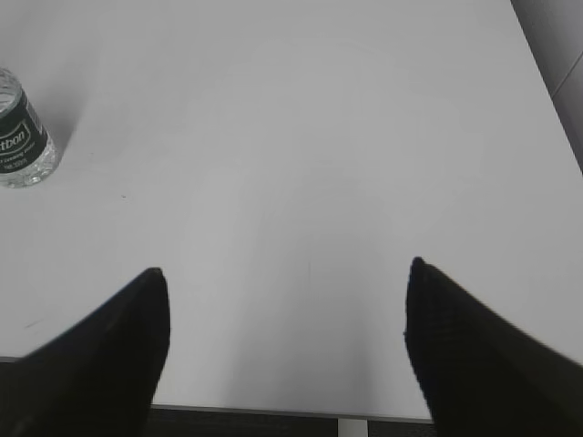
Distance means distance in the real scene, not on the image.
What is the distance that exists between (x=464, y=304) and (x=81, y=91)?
463mm

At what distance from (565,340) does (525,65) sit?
339mm

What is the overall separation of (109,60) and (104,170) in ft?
0.50

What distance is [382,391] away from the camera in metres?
0.32

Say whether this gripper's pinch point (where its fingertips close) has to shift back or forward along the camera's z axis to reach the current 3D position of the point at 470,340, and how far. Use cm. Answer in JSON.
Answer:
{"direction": "back", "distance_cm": 3.6}

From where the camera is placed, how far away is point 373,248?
0.38 meters

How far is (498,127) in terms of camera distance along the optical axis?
18.77 inches

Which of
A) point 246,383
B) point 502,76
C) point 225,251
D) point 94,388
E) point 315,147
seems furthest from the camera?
point 502,76

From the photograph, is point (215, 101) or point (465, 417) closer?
point (465, 417)

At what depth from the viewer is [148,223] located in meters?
0.38

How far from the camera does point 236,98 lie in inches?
18.58

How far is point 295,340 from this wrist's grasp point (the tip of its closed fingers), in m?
0.23

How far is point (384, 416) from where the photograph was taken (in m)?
0.31

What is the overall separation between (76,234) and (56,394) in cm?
33.4

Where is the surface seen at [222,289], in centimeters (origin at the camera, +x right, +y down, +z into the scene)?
(-5.6, 6.9, 35.2)

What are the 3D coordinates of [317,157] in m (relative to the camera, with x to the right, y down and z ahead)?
(0.023, -0.044, 0.435)

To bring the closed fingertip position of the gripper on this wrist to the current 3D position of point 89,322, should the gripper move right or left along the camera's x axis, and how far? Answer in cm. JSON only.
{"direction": "left", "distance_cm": 3.9}

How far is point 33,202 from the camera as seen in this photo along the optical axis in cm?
38.2

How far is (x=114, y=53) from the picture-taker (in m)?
0.50

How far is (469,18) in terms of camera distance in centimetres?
58.9

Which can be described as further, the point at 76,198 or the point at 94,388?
the point at 76,198

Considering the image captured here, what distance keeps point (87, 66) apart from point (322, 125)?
0.849 ft

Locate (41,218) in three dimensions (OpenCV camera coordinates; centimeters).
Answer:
(-21.0, 1.3, 37.5)

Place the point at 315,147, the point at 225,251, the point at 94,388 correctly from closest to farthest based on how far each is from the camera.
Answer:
the point at 94,388
the point at 225,251
the point at 315,147

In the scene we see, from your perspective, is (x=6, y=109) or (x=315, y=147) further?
(x=315, y=147)

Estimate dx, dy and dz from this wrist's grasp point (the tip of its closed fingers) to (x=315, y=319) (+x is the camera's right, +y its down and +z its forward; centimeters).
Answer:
(1.8, 6.5, 22.3)

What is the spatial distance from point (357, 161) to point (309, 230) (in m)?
0.09
